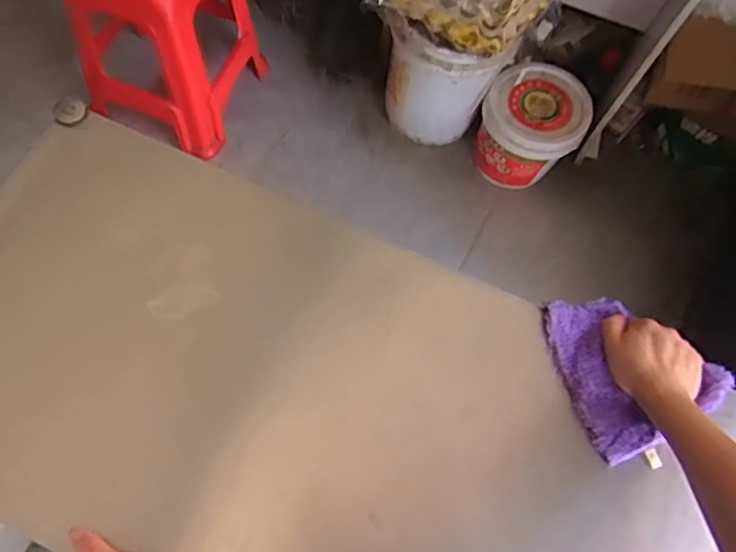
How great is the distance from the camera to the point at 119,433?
1.909ft

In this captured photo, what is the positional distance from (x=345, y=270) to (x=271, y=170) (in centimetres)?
104.8

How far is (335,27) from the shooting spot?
5.377 feet

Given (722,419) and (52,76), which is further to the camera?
(52,76)

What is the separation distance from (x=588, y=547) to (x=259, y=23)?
1.665 meters

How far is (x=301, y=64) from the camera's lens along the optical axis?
5.681ft

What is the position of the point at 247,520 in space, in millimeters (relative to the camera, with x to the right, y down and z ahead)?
(-120, 242, 570)

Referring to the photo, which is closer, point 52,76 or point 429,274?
point 429,274

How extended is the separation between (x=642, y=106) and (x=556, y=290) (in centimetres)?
53.7

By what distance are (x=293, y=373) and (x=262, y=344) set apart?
0.046 metres

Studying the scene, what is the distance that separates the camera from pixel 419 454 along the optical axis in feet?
2.004

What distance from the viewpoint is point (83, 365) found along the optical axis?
599 millimetres

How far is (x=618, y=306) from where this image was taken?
683 millimetres

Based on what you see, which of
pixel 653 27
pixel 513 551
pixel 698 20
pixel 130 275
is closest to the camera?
pixel 513 551

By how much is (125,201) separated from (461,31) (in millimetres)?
848

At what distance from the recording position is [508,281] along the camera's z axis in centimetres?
168.4

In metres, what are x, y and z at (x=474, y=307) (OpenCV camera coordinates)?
(0.116, 0.034, 0.659)

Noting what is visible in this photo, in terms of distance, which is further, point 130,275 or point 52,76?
point 52,76

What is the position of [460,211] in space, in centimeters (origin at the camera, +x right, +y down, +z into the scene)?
(25.8, -18.3, 168.6)

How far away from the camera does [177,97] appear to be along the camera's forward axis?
1.378 meters

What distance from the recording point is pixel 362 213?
1623 millimetres

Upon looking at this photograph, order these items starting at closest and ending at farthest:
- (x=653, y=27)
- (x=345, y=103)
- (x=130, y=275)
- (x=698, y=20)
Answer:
(x=130, y=275) < (x=698, y=20) < (x=653, y=27) < (x=345, y=103)

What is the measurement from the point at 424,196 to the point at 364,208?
202 mm
